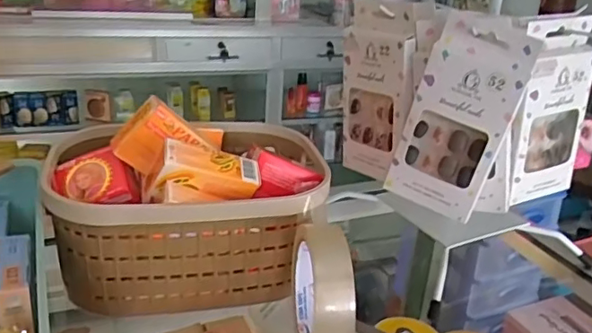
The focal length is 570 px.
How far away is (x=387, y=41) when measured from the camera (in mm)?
426

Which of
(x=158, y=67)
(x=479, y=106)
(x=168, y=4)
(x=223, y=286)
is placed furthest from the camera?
(x=168, y=4)

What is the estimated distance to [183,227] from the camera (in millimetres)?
402

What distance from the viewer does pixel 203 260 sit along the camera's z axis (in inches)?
16.35

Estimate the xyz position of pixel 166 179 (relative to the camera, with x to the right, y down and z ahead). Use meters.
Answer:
(-0.092, 0.009, 0.405)

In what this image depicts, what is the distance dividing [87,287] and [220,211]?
111mm

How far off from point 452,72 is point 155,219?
229 millimetres

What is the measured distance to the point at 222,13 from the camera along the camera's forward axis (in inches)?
74.30

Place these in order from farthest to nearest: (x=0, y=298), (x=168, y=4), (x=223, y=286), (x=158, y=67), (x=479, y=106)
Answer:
(x=168, y=4) > (x=158, y=67) > (x=223, y=286) > (x=479, y=106) > (x=0, y=298)

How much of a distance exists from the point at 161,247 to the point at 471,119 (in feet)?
0.775

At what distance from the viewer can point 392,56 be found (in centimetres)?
42.6

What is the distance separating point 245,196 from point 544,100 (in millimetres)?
234

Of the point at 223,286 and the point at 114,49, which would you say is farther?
the point at 114,49

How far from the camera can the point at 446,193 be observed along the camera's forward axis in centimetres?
41.8

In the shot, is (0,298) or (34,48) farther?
(34,48)

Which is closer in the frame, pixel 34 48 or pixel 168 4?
pixel 34 48

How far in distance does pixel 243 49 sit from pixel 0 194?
136.0 cm

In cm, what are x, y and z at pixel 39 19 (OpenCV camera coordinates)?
(-76.4, -43.9, 170.1)

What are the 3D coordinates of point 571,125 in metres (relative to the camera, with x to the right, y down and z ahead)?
(0.215, -0.032, 0.438)

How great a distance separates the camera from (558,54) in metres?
0.414

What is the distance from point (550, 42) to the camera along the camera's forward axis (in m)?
0.414

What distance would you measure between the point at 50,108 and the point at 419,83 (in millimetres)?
1515

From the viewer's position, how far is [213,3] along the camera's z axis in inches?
76.43
